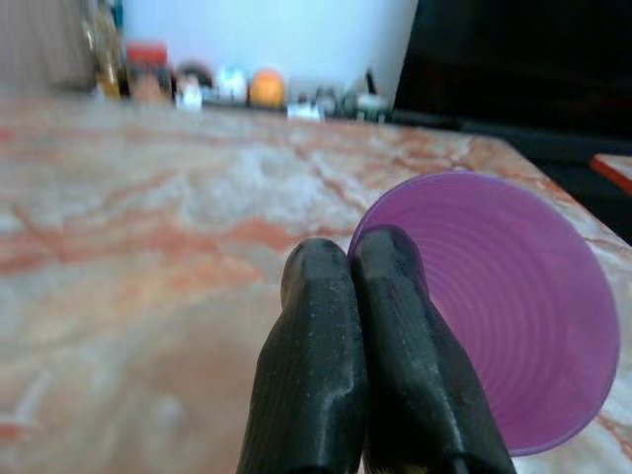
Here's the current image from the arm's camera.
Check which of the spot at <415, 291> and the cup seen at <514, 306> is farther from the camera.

cup seen at <514, 306>

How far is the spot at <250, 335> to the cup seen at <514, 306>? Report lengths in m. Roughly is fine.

0.18

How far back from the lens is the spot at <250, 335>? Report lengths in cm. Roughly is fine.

27

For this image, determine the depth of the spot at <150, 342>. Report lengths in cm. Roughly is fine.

25

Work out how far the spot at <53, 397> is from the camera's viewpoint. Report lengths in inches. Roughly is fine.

9

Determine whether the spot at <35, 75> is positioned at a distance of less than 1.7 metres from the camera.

Yes.

